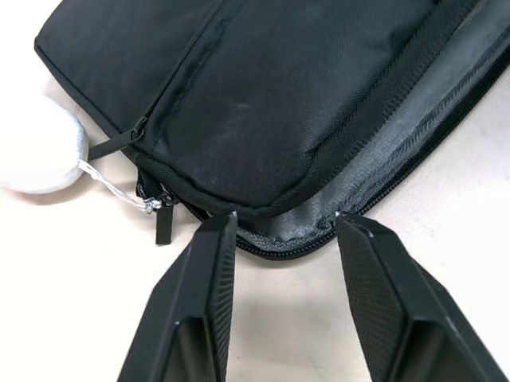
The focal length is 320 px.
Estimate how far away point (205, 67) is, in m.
0.141
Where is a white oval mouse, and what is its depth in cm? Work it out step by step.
Position in the image: (43, 139)
Edges: (44, 96), (44, 192)
Span in the image = 192 − 96 = 96 px
True span ≈ 5.6 cm
Depth = focal length × true span / span in the image = 320 × 5.6 / 96 = 18.7 cm
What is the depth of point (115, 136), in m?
0.161
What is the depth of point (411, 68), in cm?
10.4
